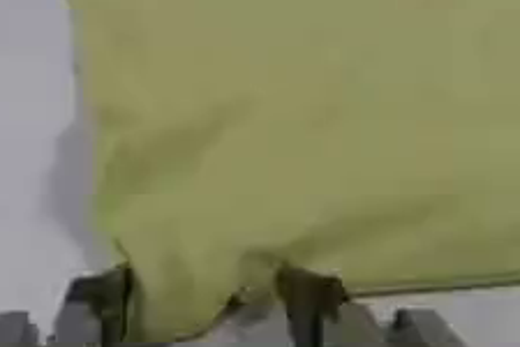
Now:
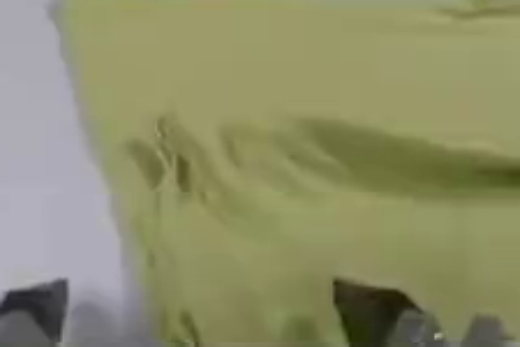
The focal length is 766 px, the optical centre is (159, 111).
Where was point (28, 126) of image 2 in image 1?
out of view
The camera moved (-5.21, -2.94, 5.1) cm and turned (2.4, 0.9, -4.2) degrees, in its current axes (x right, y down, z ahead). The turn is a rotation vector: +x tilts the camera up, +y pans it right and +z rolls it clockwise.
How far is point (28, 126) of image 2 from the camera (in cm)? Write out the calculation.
Same point in image 1: out of view, so can't triangulate
Depth ≈ 31.7 cm
